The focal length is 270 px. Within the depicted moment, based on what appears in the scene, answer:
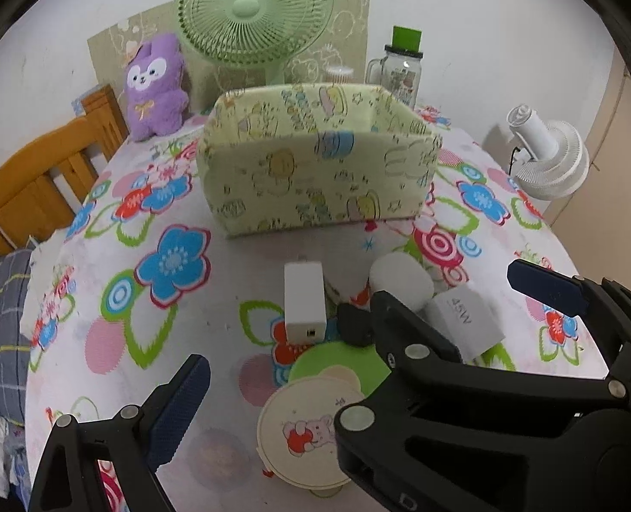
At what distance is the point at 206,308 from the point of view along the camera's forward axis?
7.78 inches

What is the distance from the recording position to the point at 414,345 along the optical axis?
0.070 m

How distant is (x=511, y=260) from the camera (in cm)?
23.4

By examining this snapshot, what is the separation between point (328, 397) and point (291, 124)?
294 millimetres

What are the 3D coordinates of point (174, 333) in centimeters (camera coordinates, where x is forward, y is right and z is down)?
(18.3, -11.3, 6.0)

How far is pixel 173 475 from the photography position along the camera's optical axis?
0.115 metres

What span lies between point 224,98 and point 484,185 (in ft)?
1.173

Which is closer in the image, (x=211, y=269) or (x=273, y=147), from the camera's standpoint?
(x=273, y=147)

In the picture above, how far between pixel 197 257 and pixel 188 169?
6.68 inches

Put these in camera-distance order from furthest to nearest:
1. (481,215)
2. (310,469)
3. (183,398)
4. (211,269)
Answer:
(481,215) > (211,269) > (310,469) > (183,398)

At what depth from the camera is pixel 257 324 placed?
0.625ft

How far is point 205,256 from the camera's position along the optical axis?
229 mm

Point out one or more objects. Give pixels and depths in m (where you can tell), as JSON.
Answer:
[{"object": "white charger", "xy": [304, 299], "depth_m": 0.165}, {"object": "cream bear lid", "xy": [307, 430], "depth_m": 0.130}, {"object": "white round puck", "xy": [401, 279], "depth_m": 0.197}, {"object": "yellow fabric box", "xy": [319, 176], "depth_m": 0.198}, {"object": "wooden chair", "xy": [40, 181]}]

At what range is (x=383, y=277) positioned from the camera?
198 millimetres

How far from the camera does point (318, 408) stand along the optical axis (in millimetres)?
138

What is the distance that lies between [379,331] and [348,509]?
13.4 cm

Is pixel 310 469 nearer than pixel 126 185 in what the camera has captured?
Yes

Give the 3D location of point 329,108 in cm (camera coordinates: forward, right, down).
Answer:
(28.8, 1.8, -18.2)
